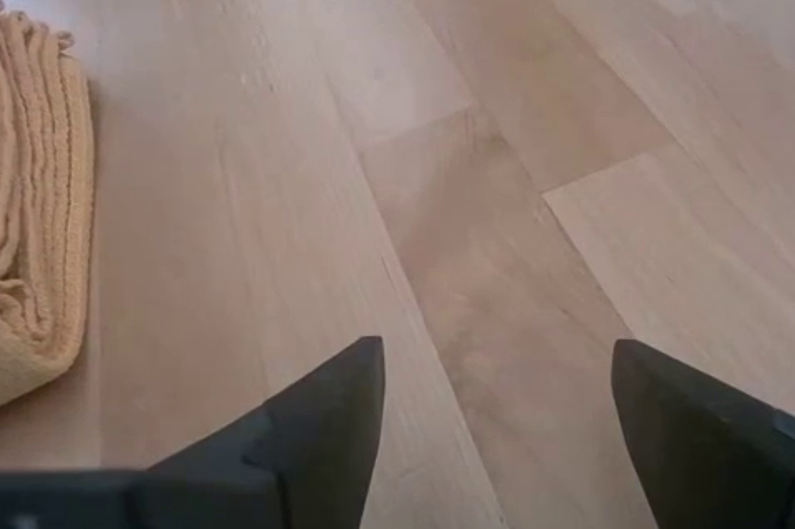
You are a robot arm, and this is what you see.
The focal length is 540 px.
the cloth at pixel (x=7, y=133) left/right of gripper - Left.
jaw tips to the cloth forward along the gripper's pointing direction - 85 mm.
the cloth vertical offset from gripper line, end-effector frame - Up by 42 mm.
